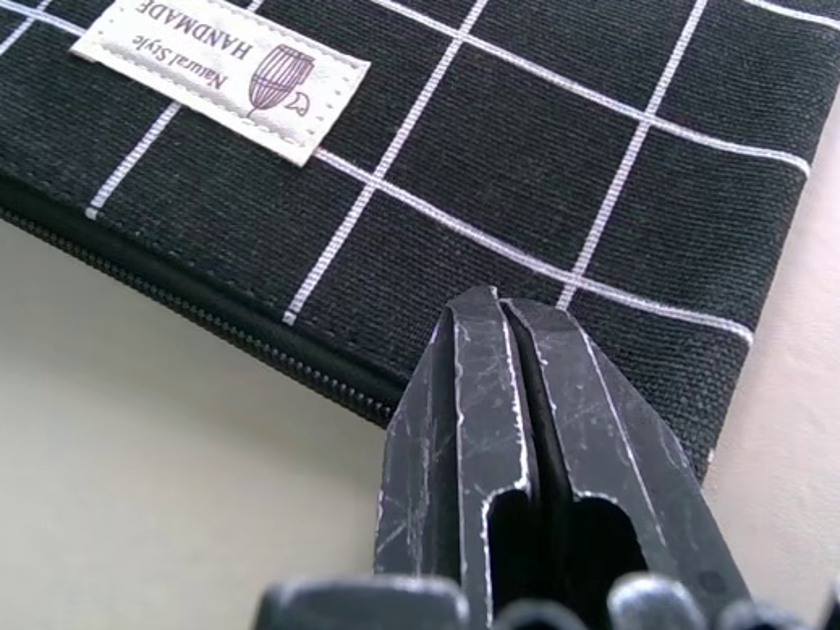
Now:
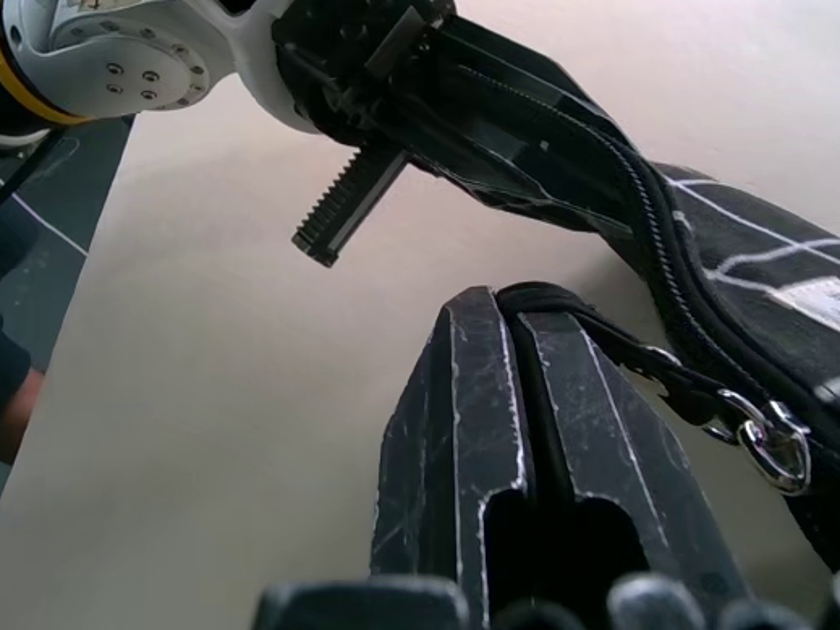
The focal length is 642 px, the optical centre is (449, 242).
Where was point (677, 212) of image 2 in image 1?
moved
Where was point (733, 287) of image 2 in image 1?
moved
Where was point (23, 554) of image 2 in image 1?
out of view
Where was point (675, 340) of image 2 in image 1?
on the gripper
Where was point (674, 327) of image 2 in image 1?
on the gripper
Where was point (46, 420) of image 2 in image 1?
out of view
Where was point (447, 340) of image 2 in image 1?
on the gripper
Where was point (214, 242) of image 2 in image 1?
out of view
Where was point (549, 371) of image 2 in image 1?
on the gripper
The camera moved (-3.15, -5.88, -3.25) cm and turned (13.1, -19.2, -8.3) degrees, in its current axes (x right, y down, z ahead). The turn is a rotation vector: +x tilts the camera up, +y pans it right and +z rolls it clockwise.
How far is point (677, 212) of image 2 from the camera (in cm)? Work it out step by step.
Match in image 1: it moved, so can't triangulate
Estimated depth ≈ 11.4 cm
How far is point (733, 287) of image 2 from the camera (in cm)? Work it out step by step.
Match in image 1: it moved, so can't triangulate
Estimated depth ≈ 10.7 cm
